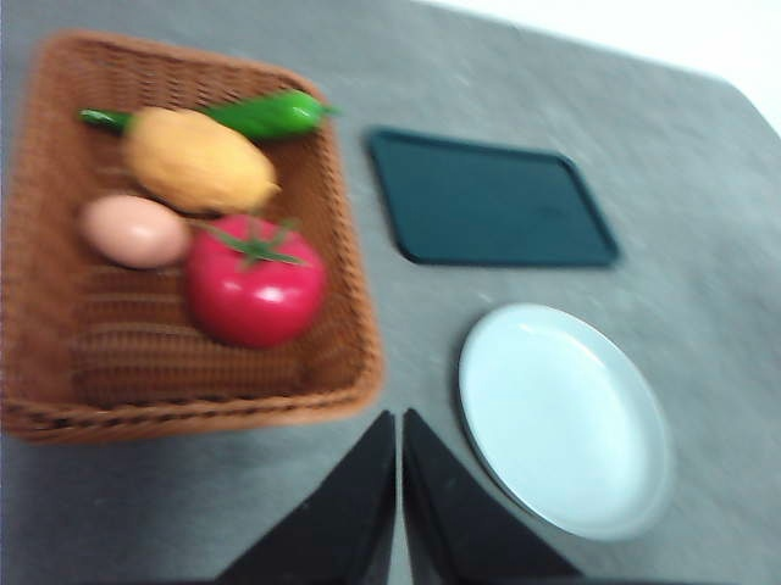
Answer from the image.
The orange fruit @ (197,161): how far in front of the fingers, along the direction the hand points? I'd say 0.259 m.
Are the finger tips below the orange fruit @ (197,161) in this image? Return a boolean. True.
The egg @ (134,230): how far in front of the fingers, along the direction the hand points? I'd say 0.220 m.
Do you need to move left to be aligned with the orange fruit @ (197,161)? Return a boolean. true
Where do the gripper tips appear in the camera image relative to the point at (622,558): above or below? The gripper tips appear above the point at (622,558) in the camera image.
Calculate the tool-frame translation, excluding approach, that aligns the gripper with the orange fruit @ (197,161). Go 0.131 m left and 0.025 m up.
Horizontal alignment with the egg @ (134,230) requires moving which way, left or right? Confirmed: left.
